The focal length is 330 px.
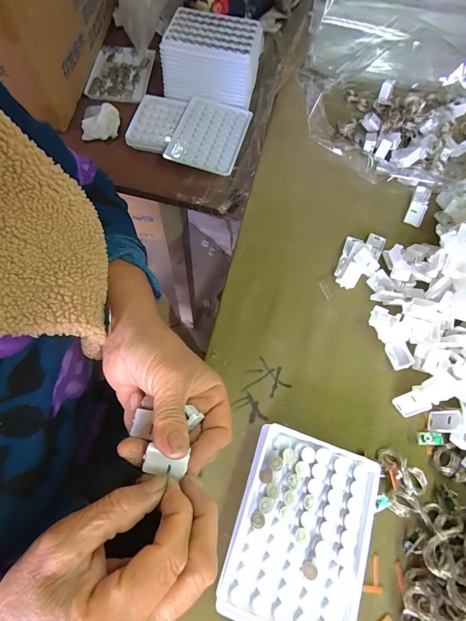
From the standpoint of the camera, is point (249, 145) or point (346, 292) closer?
point (346, 292)

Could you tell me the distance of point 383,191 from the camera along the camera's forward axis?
15.58 inches

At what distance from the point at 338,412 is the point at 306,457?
0.210 ft

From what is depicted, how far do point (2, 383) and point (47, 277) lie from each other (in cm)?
7.7

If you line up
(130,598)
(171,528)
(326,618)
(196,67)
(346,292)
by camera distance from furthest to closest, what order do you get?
1. (196,67)
2. (346,292)
3. (326,618)
4. (171,528)
5. (130,598)

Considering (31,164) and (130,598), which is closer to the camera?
(130,598)

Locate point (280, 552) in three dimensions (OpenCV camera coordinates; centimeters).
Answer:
(3.5, 17.8, 24.1)

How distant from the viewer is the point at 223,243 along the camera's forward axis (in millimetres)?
1192

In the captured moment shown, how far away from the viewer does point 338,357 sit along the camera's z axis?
0.324 m

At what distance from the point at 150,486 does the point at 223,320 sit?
0.169 metres

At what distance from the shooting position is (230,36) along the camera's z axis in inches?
17.78

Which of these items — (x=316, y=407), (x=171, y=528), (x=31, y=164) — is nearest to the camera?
(x=171, y=528)

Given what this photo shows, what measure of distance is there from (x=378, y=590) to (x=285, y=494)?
0.349 feet

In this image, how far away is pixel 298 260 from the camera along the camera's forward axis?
1.183 ft

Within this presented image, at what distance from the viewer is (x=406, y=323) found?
12.46 inches

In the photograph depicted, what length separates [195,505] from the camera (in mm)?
185

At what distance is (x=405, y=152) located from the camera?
0.389 metres

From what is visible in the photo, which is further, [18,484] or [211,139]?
[211,139]

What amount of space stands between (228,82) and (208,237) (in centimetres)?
76.2

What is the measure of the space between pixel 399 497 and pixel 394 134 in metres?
0.411

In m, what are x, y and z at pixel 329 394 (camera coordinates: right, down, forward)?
(0.092, 0.080, 0.310)

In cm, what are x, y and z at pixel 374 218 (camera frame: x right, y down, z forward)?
(16.7, -10.9, 38.5)

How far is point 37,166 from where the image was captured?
20.7 centimetres
